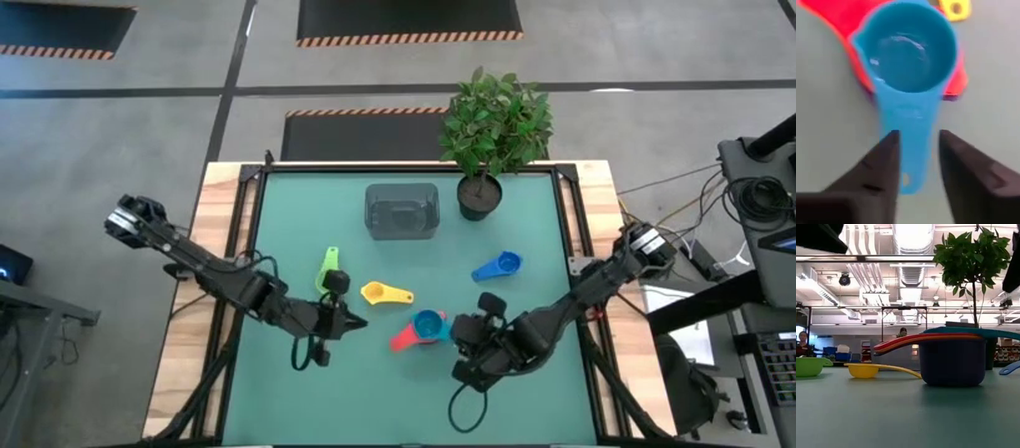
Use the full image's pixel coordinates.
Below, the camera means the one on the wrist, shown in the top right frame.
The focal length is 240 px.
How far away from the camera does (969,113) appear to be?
24.0cm

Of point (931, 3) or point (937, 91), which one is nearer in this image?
point (937, 91)

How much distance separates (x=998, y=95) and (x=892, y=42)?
0.410 feet

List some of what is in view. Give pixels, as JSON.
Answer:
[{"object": "light-blue handle", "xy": [905, 137]}]

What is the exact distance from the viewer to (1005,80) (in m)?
0.250

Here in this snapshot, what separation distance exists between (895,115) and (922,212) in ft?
0.333

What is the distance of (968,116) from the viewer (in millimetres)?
239

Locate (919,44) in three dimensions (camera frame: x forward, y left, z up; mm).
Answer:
(194, -9, 55)

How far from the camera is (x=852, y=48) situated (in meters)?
0.168

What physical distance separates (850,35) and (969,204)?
139 millimetres

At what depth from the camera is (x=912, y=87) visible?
193 millimetres

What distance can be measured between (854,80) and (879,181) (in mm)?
179

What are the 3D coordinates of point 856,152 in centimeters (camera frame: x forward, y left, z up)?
(21.9, 4.7, -3.6)

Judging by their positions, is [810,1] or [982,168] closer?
[982,168]

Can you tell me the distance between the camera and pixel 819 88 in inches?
8.82

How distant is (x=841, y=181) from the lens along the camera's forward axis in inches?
2.49

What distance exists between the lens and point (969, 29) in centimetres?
25.5

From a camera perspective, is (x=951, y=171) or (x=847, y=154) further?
(x=847, y=154)
